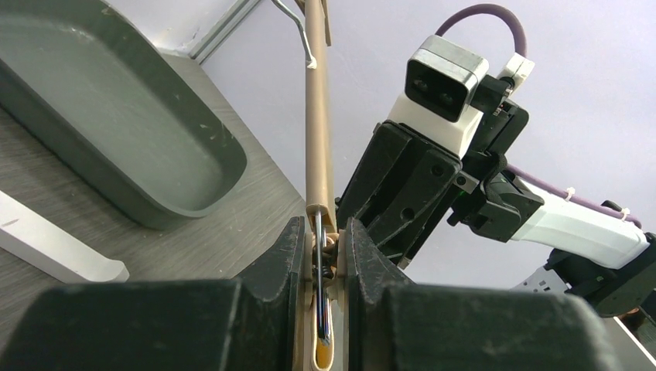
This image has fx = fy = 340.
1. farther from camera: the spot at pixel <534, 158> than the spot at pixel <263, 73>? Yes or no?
no
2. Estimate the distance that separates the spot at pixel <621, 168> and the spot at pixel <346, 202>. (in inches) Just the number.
28.7
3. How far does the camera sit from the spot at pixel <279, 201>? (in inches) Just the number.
27.6
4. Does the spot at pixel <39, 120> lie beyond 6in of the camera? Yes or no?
yes
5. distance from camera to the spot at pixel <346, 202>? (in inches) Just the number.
8.7
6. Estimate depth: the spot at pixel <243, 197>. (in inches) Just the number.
23.5
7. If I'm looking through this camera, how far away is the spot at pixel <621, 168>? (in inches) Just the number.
26.1
